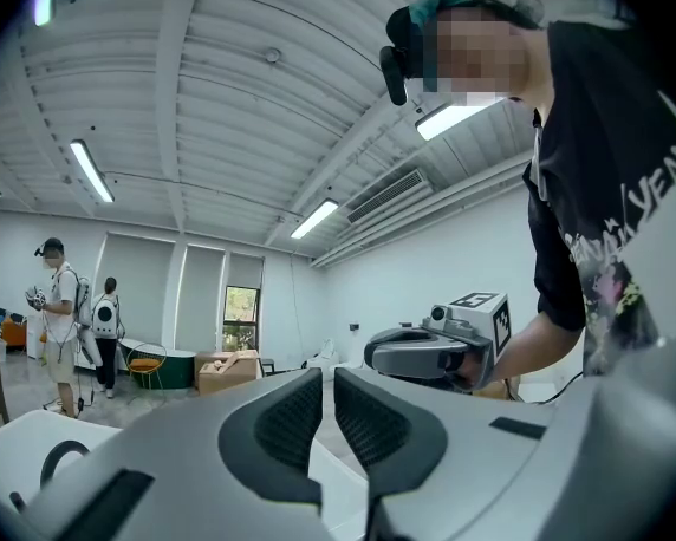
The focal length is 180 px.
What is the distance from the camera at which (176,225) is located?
104.35 inches

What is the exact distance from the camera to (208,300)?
3.04 m

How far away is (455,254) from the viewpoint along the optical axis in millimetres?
2284

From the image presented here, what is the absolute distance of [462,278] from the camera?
2.16m

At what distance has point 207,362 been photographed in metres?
2.16

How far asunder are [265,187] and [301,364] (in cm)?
370.1

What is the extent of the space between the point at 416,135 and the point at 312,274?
365.7 centimetres

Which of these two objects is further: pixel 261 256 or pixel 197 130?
pixel 261 256

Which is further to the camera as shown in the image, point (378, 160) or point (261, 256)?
point (261, 256)

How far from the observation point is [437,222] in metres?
2.55

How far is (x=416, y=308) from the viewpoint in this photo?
2.62 meters

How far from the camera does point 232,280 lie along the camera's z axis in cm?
346.8

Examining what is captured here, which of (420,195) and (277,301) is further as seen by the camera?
(277,301)

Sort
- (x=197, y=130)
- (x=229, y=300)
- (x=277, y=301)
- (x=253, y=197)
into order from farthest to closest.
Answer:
(x=277, y=301) > (x=229, y=300) > (x=253, y=197) > (x=197, y=130)

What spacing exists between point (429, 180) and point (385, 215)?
2.676 feet

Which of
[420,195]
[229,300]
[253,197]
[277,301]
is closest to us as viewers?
[420,195]

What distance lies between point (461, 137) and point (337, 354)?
4046 millimetres

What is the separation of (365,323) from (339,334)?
820 millimetres

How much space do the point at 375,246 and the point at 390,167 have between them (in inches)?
62.93

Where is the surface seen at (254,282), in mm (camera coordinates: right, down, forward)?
(-1876, 273, 3755)

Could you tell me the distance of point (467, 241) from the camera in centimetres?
216.7

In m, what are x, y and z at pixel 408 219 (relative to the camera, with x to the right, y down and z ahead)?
(1.080, -0.790, 2.621)

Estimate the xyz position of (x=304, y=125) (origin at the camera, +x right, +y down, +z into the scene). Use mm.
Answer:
(-315, -1475, 1515)
